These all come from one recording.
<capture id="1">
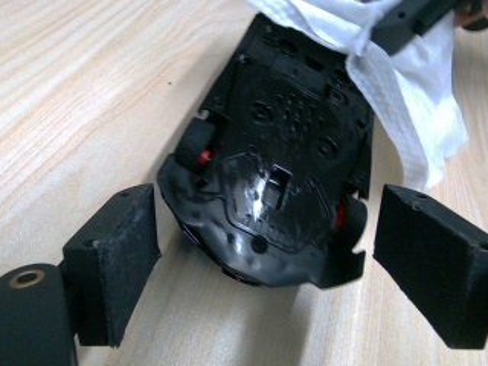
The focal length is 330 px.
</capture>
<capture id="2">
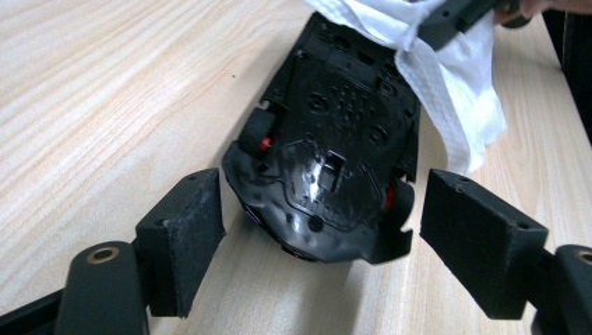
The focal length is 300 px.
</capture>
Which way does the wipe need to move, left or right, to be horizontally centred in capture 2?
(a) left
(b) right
a
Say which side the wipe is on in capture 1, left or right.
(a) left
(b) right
b
